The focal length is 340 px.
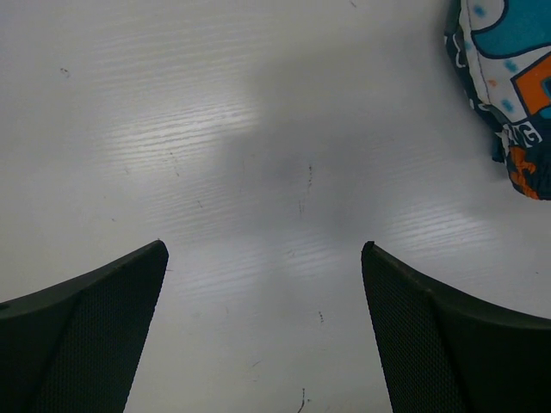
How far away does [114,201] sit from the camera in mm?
275

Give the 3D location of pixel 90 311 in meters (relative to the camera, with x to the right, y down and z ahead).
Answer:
(-0.049, 0.027, 0.089)

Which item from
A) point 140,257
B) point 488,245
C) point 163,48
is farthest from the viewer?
point 488,245

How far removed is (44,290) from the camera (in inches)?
3.60

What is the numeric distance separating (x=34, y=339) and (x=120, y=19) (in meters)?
0.241

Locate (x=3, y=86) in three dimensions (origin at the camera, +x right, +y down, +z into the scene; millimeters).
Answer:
(-202, -91, 248)

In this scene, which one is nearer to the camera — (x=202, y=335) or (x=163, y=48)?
(x=163, y=48)

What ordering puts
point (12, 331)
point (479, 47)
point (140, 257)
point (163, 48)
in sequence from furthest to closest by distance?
1. point (163, 48)
2. point (479, 47)
3. point (140, 257)
4. point (12, 331)

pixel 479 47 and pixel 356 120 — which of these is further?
pixel 356 120

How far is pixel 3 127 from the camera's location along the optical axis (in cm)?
25.7

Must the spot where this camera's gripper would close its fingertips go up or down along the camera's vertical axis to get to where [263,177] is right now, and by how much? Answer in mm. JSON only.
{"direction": "up", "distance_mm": 42}

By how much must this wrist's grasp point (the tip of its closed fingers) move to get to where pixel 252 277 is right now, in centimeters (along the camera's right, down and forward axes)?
(-1.4, 4.3, 14.8)

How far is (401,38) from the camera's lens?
245mm

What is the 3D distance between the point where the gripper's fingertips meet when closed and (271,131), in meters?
0.137

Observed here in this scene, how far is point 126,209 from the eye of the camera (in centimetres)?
27.7

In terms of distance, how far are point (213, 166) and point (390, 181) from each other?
5.67 inches

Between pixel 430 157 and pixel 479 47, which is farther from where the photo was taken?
pixel 430 157

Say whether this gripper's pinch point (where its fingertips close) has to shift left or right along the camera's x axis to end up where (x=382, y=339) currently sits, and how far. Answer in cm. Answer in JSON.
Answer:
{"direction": "right", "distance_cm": 4.4}

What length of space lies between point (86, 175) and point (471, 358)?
0.283m

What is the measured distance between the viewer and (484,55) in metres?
0.198

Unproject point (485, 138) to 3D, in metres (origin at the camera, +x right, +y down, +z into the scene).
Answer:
(0.167, -0.057, 0.267)

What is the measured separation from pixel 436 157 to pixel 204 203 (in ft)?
0.629

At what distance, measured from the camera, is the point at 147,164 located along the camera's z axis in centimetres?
26.7

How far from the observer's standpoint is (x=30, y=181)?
0.882 ft

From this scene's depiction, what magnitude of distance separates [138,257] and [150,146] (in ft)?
0.539

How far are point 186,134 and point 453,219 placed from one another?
0.232 metres

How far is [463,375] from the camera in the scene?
0.068m
